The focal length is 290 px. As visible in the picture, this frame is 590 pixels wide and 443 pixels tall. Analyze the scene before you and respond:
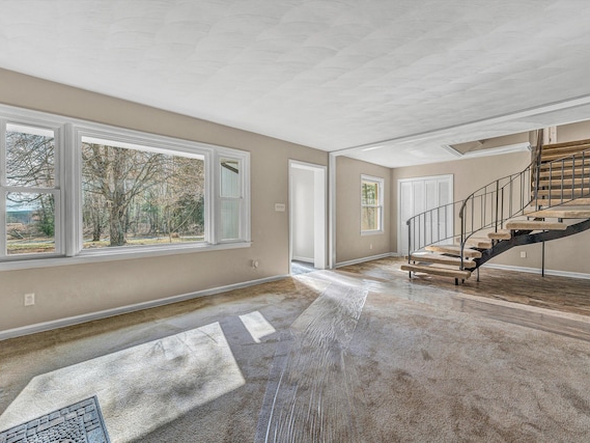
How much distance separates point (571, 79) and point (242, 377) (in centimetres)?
414

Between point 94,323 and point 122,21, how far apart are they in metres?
2.91

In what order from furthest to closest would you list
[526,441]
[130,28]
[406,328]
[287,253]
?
[287,253]
[406,328]
[130,28]
[526,441]

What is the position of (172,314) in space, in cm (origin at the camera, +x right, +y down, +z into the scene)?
(-145, 110, 340)

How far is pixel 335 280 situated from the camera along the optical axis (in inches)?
203

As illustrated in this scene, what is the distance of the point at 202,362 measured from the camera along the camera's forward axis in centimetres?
233

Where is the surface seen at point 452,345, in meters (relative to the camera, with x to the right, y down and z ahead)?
(1.42, 1.12, 2.61)

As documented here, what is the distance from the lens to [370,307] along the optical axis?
370 centimetres

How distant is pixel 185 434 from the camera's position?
5.18ft

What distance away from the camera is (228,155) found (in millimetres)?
4448

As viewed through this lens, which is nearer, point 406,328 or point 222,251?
point 406,328

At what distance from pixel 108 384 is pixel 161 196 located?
2457 mm

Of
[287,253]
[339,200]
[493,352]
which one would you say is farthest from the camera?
[339,200]

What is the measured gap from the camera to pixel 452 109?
12.3 feet

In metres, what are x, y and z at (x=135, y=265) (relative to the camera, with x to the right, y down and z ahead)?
(-1.96, 0.54, 3.53)

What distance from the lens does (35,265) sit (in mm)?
2836

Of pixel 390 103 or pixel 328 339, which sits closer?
pixel 328 339

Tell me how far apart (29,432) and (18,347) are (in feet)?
4.64

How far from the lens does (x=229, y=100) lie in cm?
342

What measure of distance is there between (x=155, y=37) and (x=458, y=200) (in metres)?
6.90

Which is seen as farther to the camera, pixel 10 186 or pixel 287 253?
pixel 287 253

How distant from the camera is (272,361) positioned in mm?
2328

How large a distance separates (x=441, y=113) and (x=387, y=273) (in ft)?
10.2
